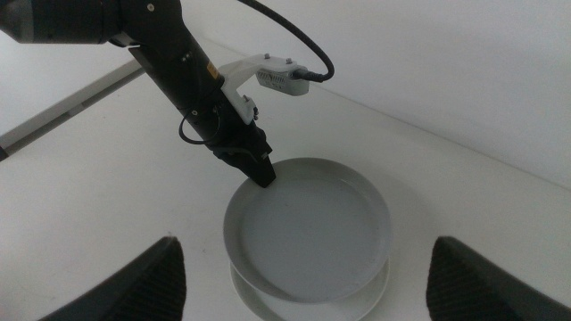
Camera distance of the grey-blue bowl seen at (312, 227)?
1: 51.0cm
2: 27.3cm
1
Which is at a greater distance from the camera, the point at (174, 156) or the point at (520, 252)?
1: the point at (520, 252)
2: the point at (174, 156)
2
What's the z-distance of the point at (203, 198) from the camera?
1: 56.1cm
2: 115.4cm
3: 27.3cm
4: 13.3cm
1
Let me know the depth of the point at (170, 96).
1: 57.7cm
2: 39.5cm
2
